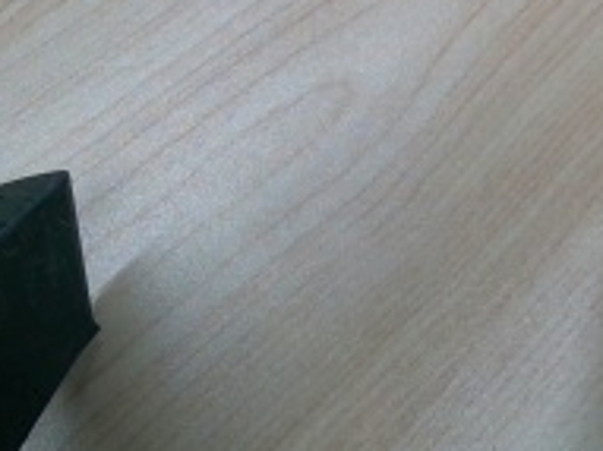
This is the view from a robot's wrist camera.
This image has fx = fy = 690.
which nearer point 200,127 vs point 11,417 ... Point 11,417
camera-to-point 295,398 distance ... 9 cm
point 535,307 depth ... 10 cm
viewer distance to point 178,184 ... 11 cm
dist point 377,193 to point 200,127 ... 3 cm
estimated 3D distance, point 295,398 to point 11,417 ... 4 cm
